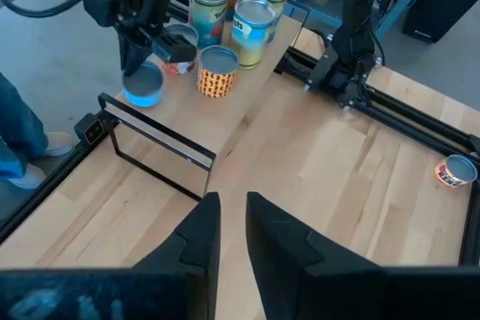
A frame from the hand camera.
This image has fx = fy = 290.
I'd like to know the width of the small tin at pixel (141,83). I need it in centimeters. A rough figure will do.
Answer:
7 centimeters
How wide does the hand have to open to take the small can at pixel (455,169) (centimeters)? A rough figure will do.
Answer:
8 centimeters
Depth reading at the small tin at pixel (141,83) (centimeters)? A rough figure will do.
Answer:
45 centimeters
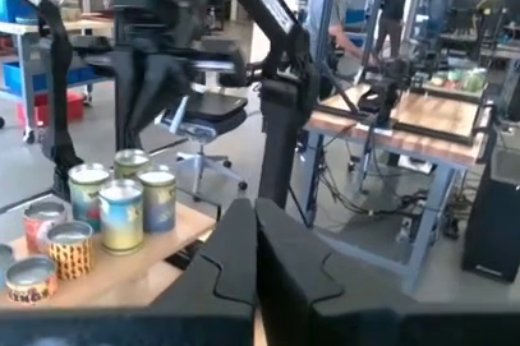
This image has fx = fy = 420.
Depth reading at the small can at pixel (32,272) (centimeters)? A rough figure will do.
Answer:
54 centimeters
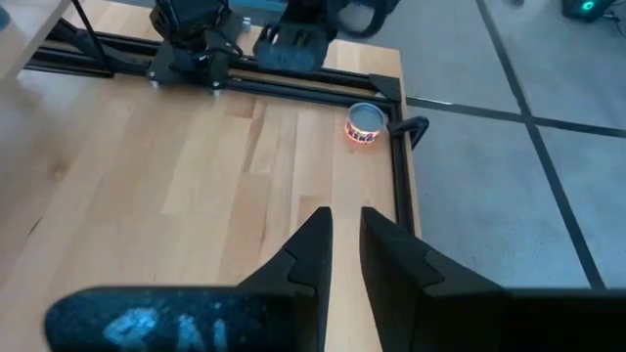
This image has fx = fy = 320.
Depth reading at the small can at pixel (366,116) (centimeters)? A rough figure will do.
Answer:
54 centimeters
